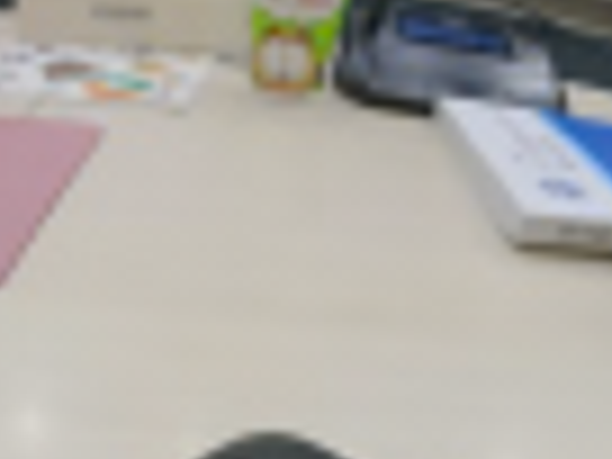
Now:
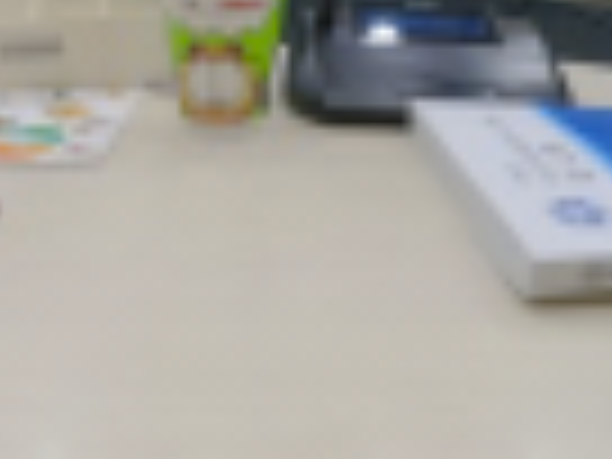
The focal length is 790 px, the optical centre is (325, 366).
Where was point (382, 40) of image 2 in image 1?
[419, 44]
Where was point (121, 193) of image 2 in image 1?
[203, 135]
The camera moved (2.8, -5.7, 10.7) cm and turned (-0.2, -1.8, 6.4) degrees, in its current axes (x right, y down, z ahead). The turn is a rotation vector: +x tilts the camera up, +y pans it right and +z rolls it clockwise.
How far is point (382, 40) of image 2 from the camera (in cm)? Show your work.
In image 1: (419, 44)
Lens distortion: too large to triangulate
Depth by eye ≈ 53.1 cm
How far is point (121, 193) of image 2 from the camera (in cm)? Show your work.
In image 1: (203, 135)
Lens distortion: too large to triangulate
Depth by eye ≈ 42.0 cm
